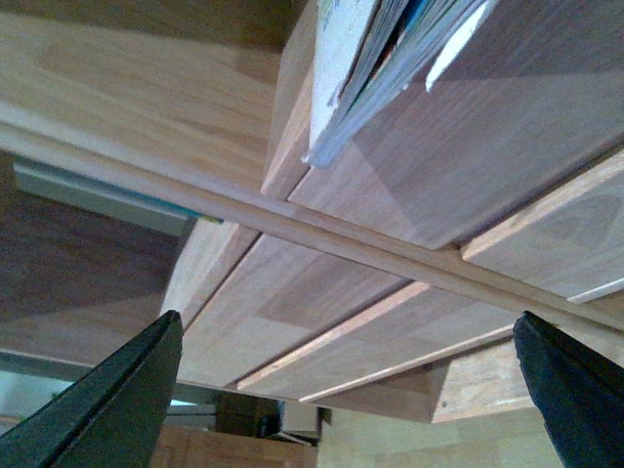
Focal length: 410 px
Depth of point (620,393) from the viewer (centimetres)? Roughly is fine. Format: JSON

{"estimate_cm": 7}

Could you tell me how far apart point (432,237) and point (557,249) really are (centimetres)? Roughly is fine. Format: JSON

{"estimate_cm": 10}

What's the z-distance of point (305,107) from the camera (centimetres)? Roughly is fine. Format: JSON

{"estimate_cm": 24}

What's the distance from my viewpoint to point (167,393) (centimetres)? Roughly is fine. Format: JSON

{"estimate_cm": 9}

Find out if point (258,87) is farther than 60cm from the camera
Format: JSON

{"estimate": false}

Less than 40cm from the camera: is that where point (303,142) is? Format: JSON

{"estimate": true}

